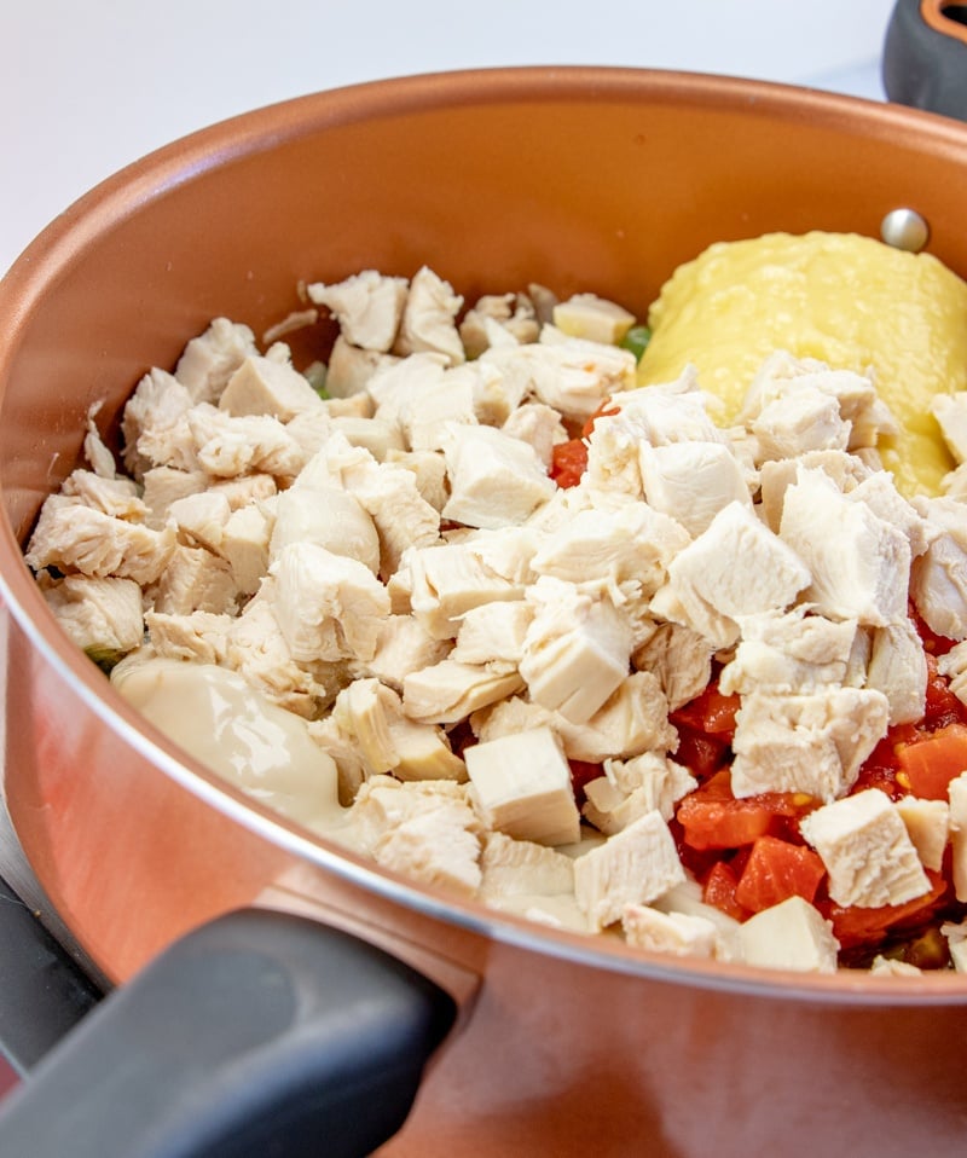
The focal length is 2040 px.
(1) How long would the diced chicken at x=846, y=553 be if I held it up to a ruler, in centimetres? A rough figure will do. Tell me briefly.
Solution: The true length of the diced chicken at x=846, y=553, not its pixel size, is 3 centimetres.
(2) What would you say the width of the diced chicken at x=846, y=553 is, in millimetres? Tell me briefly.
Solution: The width across the diced chicken at x=846, y=553 works out to 19 millimetres.
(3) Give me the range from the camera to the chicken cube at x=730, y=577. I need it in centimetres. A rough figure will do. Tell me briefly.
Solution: Measured from the camera, the chicken cube at x=730, y=577 is 35 centimetres away.
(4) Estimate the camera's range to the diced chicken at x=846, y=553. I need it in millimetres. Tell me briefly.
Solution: The diced chicken at x=846, y=553 lies at roughly 356 millimetres from the camera.
